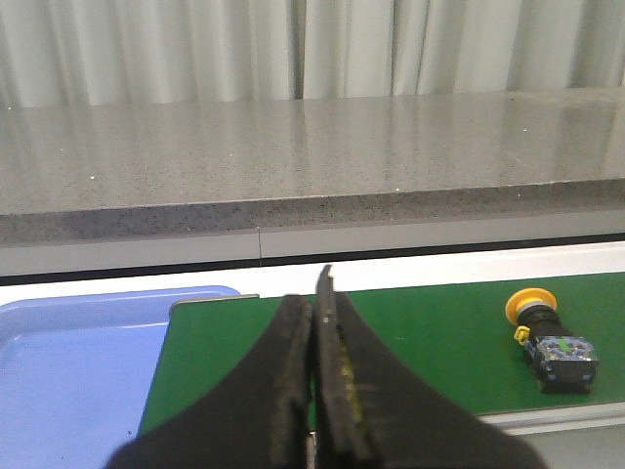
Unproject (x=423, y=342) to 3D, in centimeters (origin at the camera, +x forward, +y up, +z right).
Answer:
(37.6, -10.1, 8.6)

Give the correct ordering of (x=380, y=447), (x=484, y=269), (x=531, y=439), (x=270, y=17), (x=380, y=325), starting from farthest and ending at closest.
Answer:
(x=270, y=17) > (x=484, y=269) > (x=380, y=325) > (x=531, y=439) > (x=380, y=447)

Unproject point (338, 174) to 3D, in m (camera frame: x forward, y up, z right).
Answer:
(0.657, 0.053, 0.034)

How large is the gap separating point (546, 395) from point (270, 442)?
322mm

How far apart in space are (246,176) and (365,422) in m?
0.602

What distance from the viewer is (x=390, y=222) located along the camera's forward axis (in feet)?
1.992

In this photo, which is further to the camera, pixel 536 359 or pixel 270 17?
pixel 270 17

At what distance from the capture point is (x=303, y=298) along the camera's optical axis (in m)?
0.113

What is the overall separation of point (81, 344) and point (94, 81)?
0.758m

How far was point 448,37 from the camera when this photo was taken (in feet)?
3.673

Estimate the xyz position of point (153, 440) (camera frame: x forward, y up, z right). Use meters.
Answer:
(0.062, -0.029, -0.021)

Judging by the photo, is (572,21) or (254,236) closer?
(254,236)

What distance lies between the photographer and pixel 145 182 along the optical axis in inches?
25.19

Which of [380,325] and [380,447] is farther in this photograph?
[380,325]

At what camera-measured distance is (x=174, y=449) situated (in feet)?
0.197

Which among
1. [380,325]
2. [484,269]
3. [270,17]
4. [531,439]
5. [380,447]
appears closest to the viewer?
[380,447]

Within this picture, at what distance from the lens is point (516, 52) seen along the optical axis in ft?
3.770

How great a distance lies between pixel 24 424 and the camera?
0.394 m

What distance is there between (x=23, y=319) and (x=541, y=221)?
0.617 m

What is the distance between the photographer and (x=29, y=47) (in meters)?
1.032

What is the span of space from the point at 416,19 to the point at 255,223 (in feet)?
2.356

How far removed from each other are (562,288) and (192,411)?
441mm

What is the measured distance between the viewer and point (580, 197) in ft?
2.029
